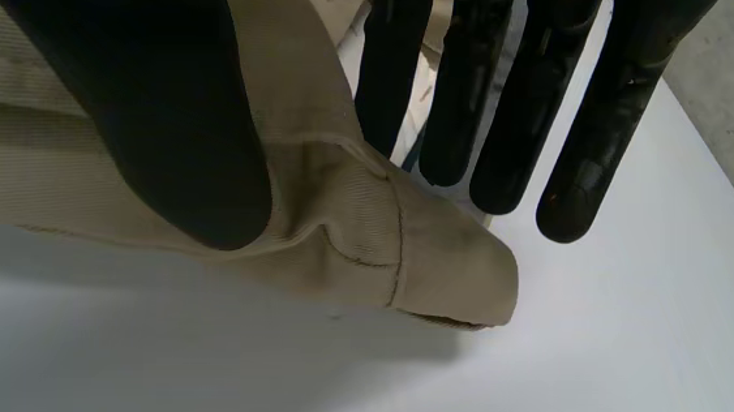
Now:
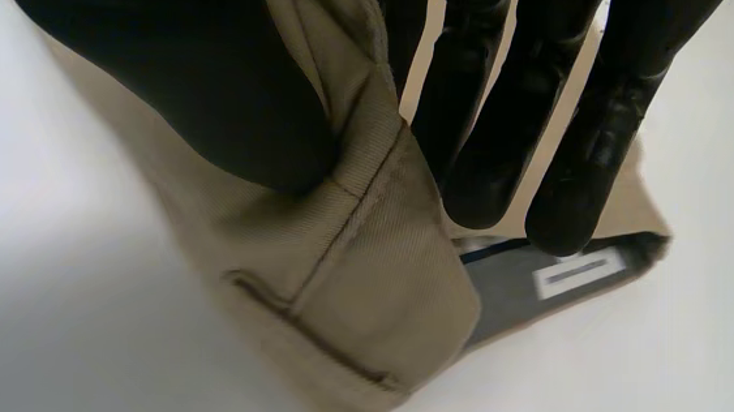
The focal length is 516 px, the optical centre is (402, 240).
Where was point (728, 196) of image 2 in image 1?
[629, 207]
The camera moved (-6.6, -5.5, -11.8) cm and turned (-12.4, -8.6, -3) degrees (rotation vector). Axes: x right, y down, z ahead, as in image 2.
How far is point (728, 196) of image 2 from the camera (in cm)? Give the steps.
In image 1: (629, 207)
Lens distortion: small
With the camera's turn undone = (629, 207) rotated by (12.4, 8.6, 3) degrees = (745, 99)
Disparity in y = 99 - 196 = -97 px
Pixels from centre = 99 - 240 = -141 px
Depth = (focal length × move down - pixels from centre × move ahead) / disparity = (516 × (-5.5) - (-141) × (-11.8)) / (-97) = (-2838 - 1663.8) / (-97) = -4501.8 / (-97) = 46.4 cm
